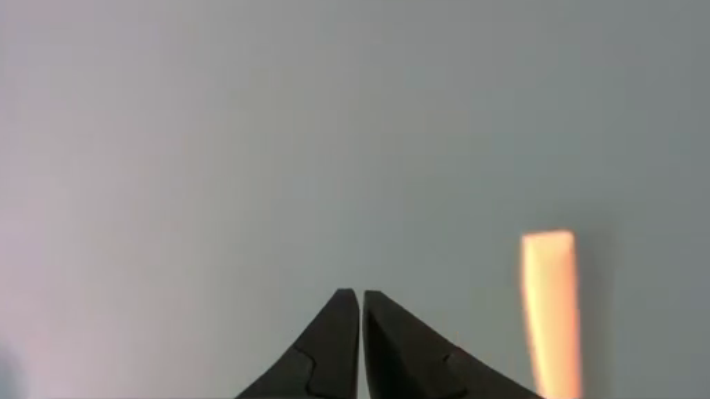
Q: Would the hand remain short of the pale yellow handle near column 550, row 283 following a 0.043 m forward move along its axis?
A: yes
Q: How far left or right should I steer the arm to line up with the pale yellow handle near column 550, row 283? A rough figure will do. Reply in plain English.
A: My estimate is 0.09 m to the right.
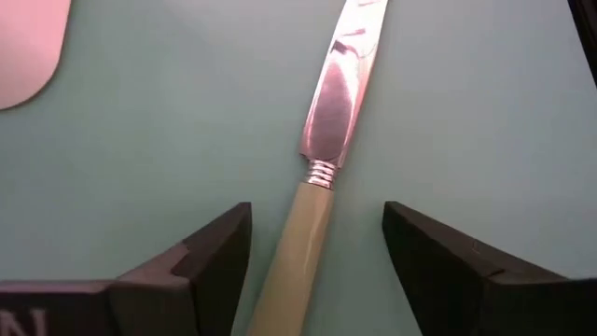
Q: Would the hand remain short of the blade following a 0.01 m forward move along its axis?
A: yes
